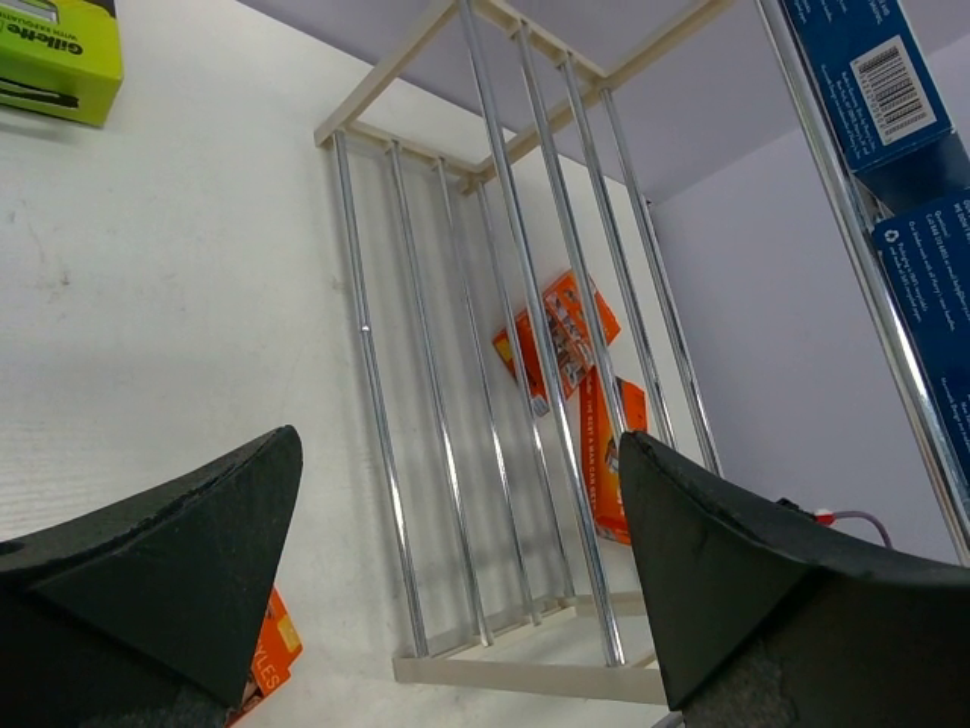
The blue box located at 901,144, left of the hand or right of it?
The blue box located at 901,144? right.

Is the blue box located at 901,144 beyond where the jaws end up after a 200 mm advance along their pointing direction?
no

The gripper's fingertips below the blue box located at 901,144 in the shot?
Yes.

